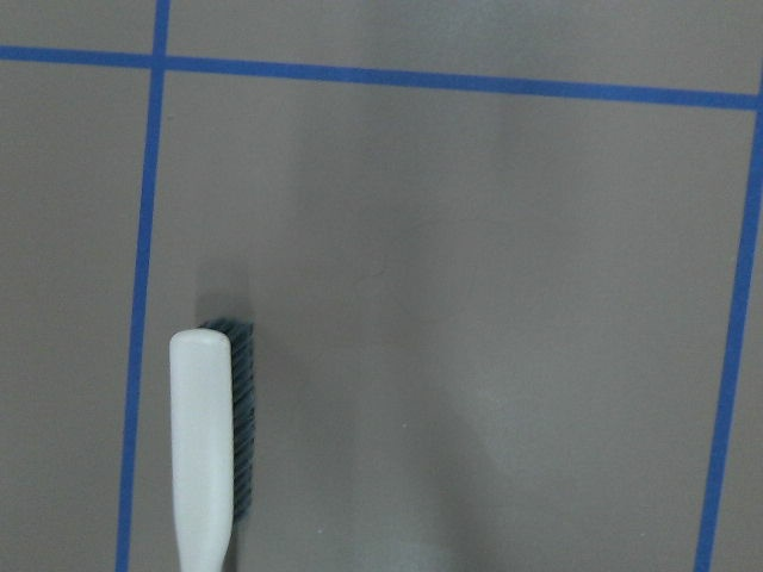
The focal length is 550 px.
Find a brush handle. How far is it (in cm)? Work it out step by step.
Location: (199, 352)
Endpoints: (171, 451), (231, 449)
Apparent span = √((231 - 171)² + (451 - 449)²) = 60 px
Physical span ≈ 3.8 cm
Distance from the camera = focal length × physical span / apparent span = 550 × 3.8 / 60 = 34.8 cm
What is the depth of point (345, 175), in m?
0.378
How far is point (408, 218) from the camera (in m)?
0.375
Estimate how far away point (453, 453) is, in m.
0.380
